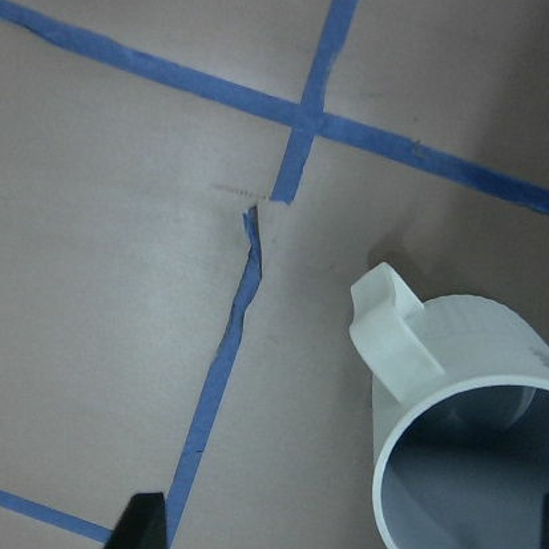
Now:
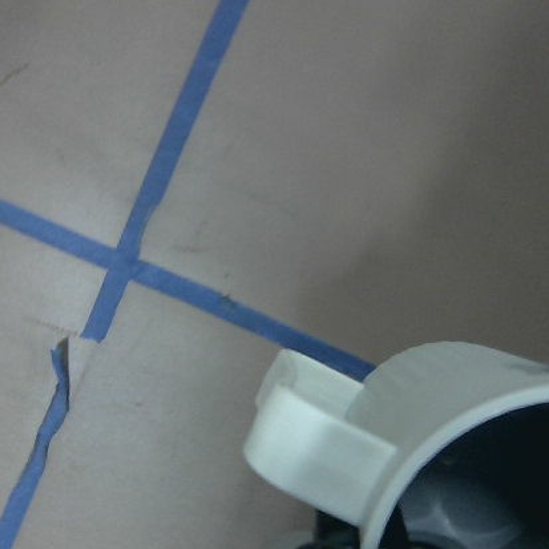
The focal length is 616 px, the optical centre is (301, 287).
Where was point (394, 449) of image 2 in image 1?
moved
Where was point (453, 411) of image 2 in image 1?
moved
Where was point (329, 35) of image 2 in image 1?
out of view
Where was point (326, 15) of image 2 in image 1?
out of view
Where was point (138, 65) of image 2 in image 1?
out of view
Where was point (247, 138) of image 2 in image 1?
out of view
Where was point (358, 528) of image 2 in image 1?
on the gripper
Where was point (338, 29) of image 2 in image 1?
out of view
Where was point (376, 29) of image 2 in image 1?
out of view
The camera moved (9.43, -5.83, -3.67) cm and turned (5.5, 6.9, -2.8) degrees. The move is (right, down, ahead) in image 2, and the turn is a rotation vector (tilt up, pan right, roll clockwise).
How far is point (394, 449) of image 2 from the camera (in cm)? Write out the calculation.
In image 1: it moved, so can't triangulate
Depth by eye ≈ 13.3 cm
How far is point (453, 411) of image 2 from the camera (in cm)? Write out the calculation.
In image 1: it moved, so can't triangulate
Depth by eye ≈ 13.9 cm
